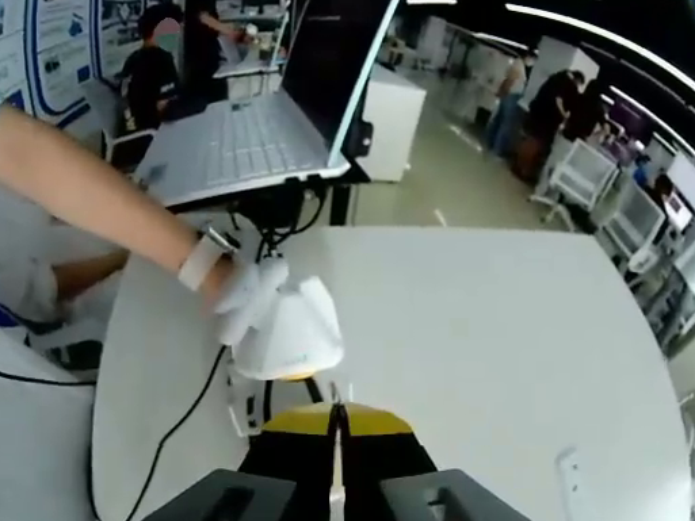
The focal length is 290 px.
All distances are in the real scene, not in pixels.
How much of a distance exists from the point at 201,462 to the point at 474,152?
347.3cm

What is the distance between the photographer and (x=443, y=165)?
2437 millimetres

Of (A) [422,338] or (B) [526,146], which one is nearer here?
(A) [422,338]

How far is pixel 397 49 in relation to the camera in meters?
3.385

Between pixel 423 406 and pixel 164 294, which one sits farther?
pixel 164 294

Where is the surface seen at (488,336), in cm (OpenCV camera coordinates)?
(20.2, 10.5, 36.3)

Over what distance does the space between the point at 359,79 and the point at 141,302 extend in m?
0.375

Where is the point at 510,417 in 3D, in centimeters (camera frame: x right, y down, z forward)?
(20.9, 19.4, 28.0)

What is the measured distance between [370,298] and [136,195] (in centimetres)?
29.9

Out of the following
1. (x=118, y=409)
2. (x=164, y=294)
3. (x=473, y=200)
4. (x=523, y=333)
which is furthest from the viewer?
(x=473, y=200)

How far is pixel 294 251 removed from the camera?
16.35 inches

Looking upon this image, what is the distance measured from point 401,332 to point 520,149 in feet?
10.279

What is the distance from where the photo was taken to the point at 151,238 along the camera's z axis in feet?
0.608

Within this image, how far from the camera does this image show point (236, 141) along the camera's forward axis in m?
0.328

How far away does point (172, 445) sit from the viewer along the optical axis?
0.671ft

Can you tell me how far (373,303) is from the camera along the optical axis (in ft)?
1.224

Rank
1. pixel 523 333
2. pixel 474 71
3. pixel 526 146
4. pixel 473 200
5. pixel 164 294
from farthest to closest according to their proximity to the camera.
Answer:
pixel 474 71
pixel 526 146
pixel 473 200
pixel 523 333
pixel 164 294

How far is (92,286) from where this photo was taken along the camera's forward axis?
1.617 feet

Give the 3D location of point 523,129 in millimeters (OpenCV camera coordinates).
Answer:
(1951, -1473, 2491)

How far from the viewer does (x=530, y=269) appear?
483mm

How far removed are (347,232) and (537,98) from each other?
122.42 inches

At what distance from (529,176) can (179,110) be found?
3.216m

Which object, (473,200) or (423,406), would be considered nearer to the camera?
(423,406)
